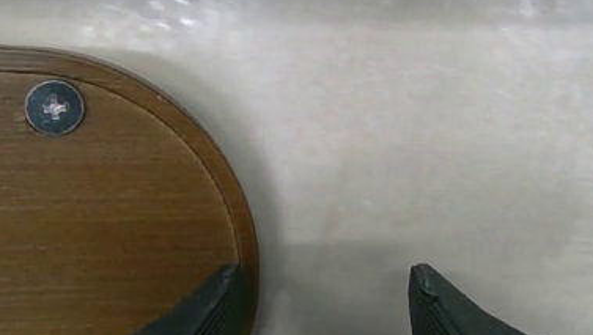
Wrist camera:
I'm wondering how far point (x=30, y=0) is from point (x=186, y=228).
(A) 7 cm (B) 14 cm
(A) 7 cm
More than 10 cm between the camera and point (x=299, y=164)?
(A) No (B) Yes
(B) Yes
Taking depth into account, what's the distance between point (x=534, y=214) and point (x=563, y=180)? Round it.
1 cm
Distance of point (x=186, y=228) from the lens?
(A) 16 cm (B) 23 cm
(A) 16 cm
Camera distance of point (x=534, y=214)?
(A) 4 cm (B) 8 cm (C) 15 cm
(C) 15 cm
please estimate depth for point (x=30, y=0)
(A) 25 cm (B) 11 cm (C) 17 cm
(C) 17 cm
